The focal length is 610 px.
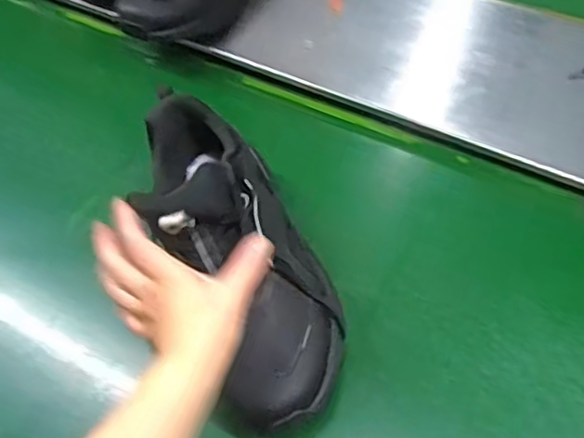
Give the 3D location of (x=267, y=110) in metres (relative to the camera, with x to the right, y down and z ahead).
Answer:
(-0.034, -0.152, 0.859)

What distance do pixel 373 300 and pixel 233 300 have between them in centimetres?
20.4

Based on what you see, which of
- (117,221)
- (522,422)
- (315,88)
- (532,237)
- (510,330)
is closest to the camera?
(117,221)

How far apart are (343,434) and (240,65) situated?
1.687 ft

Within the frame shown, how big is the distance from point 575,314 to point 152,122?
444 mm

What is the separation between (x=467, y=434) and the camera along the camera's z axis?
0.512m

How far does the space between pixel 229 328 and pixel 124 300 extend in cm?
9.2

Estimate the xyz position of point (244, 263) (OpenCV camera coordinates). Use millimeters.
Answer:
(-34, 32, 441)

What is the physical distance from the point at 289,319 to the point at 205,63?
1.509 feet

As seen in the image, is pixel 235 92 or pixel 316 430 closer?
pixel 316 430

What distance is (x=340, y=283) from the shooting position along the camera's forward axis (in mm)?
595

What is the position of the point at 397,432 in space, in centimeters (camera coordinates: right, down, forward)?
(9.1, 18.3, 51.7)

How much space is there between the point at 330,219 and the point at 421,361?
32.7 centimetres

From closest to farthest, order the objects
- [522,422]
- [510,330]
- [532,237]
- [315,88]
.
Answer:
[522,422], [510,330], [532,237], [315,88]

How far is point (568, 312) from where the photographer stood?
23.00 inches

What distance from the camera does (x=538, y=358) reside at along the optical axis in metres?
0.547

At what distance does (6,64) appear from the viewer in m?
0.863

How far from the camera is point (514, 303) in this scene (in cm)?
60.2

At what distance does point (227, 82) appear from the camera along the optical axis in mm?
845

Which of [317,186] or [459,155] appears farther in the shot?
[317,186]

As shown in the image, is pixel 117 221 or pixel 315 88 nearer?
pixel 117 221

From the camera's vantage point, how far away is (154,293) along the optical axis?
1.451ft

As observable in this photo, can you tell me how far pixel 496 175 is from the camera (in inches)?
26.07
